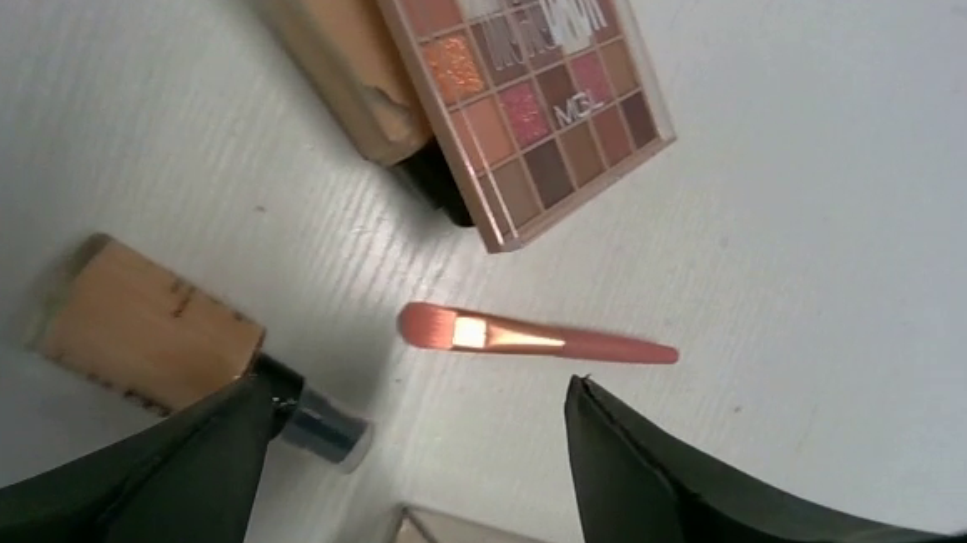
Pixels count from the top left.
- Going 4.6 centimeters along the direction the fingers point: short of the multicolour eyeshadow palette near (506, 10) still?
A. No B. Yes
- B
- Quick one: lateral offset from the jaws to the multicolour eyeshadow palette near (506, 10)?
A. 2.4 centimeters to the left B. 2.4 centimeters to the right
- B
